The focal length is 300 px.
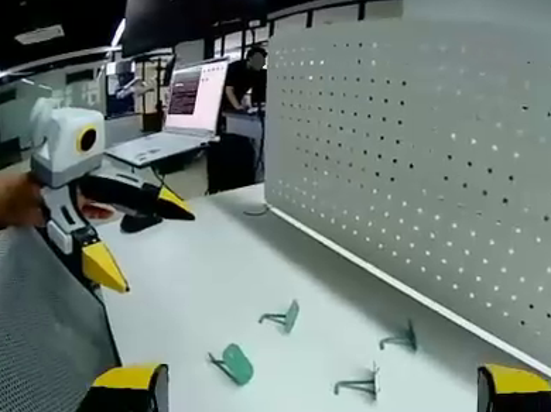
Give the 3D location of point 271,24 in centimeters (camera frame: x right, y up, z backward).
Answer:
(-17.1, 328.0, -469.7)

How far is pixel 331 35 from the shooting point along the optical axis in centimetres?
40.5

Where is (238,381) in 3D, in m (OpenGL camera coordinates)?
(-0.043, -0.176, -0.265)

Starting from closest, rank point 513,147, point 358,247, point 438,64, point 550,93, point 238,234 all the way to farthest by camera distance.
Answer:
1. point 550,93
2. point 513,147
3. point 438,64
4. point 358,247
5. point 238,234

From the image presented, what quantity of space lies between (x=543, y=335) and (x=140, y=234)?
2.227ft

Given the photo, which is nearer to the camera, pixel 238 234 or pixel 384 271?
pixel 384 271

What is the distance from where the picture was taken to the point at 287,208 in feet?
1.98

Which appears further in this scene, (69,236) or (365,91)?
(365,91)

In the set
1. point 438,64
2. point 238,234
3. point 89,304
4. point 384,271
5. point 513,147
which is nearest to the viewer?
point 513,147

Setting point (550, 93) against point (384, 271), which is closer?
point (550, 93)

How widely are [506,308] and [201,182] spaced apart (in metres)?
3.24

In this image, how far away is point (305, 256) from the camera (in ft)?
1.60

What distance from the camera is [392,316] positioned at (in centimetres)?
34.5

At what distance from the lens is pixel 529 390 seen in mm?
53

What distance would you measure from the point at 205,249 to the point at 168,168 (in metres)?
3.38

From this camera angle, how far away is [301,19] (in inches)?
166.49

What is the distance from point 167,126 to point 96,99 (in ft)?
17.17

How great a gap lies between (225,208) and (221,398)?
47.3cm

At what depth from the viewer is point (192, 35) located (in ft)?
2.36

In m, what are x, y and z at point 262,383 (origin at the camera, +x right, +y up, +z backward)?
(-0.019, -0.177, -0.263)

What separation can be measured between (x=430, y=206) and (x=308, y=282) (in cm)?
20.2

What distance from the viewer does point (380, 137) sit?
1.242 ft

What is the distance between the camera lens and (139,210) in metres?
0.31
